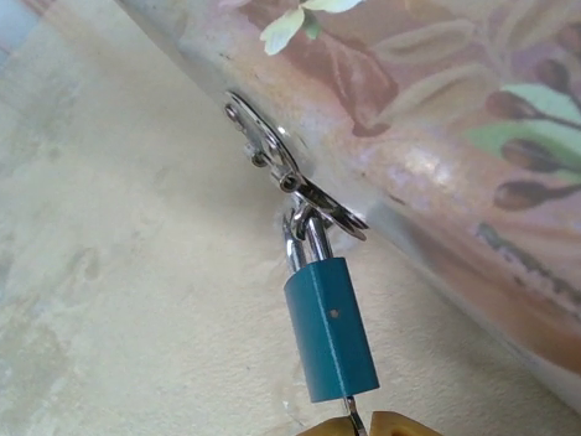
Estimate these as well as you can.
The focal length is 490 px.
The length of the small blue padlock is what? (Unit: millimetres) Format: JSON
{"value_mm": 37}

